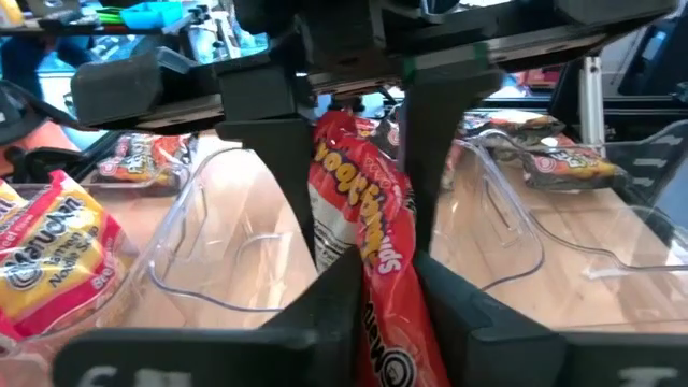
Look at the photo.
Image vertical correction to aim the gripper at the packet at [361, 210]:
Up
